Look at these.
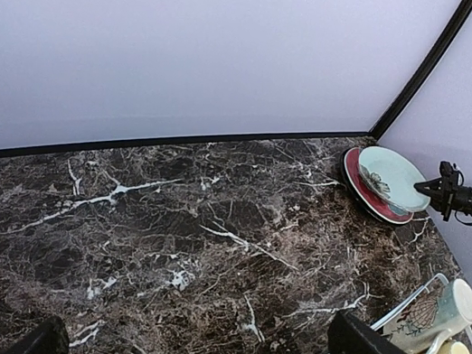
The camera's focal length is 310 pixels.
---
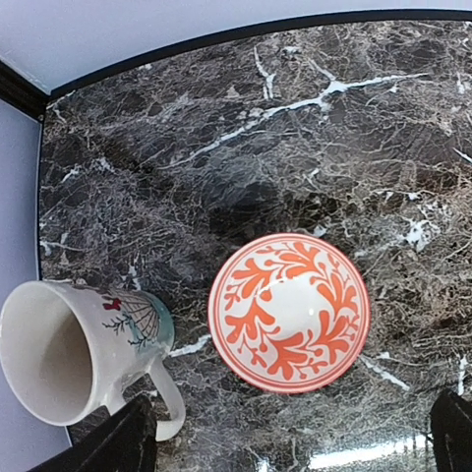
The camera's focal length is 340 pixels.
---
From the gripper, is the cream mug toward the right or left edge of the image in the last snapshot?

left

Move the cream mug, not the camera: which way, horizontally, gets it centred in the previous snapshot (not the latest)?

left

